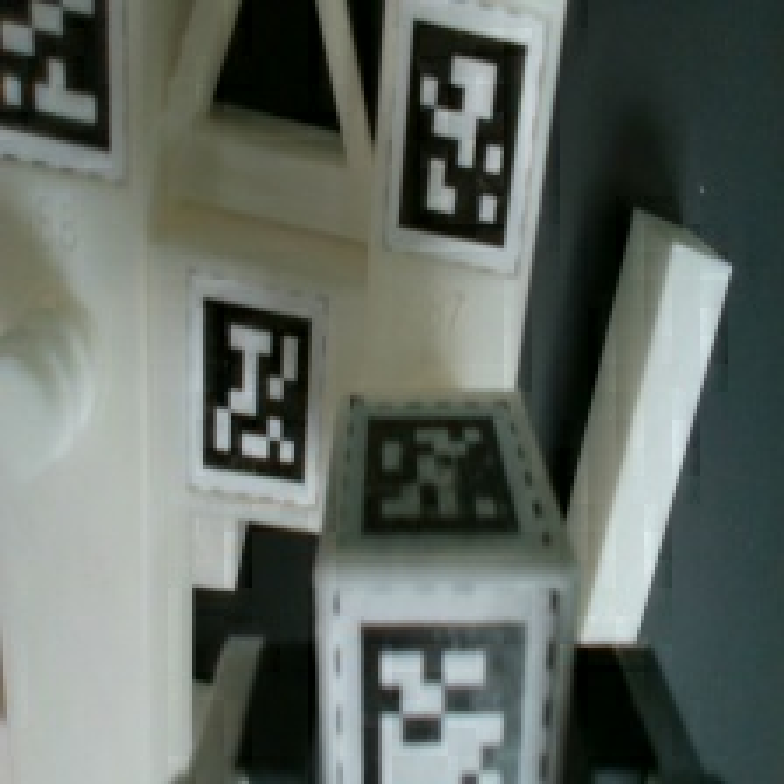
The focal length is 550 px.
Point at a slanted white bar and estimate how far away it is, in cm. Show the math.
Location: (673, 288)
Edges: (588, 421), (683, 443)
Apparent size = √((683 - 588)² + (443 - 421)²) = 98 px
Physical size ≈ 3.4 cm
Distance = focal length · physical size / apparent size = 550 · 3.4 / 98 = 19.1 cm
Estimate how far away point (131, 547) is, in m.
0.118
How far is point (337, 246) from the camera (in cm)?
11.1
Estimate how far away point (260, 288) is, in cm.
10.8
